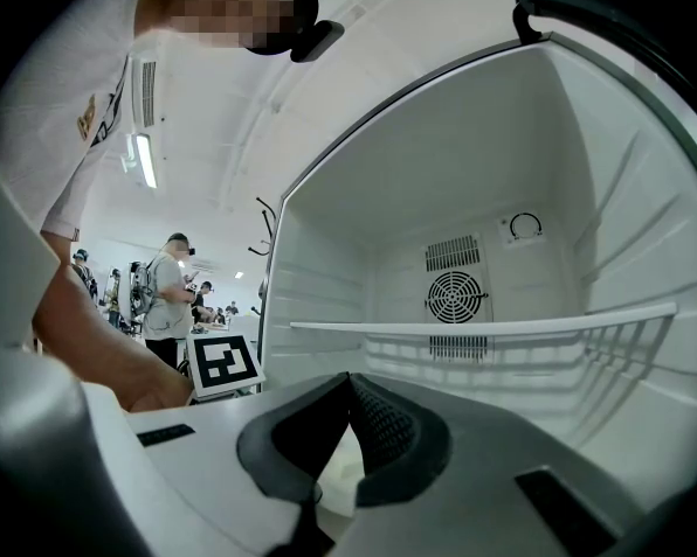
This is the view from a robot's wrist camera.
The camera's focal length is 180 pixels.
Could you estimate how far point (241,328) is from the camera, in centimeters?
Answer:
202.8 cm.
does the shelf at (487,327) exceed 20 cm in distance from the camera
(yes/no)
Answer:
No.
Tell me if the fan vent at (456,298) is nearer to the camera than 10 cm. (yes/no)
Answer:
No.
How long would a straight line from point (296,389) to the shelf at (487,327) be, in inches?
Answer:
4.4 in.
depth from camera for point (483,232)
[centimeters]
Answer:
24.1 cm.
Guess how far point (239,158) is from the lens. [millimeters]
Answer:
2941 mm.
